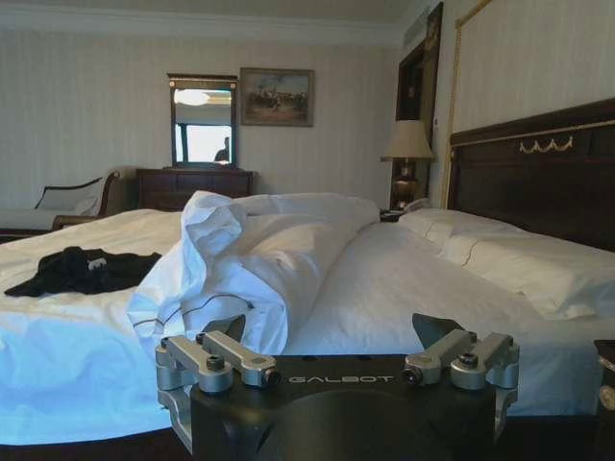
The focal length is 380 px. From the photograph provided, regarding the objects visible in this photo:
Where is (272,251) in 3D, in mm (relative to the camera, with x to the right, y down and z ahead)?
(-94, 40, 979)

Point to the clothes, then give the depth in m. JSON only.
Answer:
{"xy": [82, 271], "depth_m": 0.970}

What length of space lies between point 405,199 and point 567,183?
5.224 ft

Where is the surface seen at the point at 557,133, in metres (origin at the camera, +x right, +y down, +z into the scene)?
(1.045, -0.431, 1.577)

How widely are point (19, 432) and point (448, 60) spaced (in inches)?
123.95

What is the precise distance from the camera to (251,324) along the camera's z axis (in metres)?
0.724

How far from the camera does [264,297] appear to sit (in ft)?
2.365

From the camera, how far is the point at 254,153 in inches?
167.67

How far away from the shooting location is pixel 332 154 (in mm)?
4296

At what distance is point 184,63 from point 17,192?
2369 mm

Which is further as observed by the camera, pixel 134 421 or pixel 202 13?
pixel 202 13

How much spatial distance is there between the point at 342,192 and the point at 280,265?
3.585 meters

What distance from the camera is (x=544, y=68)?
175.0 centimetres

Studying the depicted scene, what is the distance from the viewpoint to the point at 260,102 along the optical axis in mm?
4160

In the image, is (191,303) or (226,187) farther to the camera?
(226,187)

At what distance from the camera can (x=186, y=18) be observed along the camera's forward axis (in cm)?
397.7

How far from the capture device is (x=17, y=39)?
12.941ft

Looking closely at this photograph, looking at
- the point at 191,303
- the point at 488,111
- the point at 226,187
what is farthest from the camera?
the point at 226,187
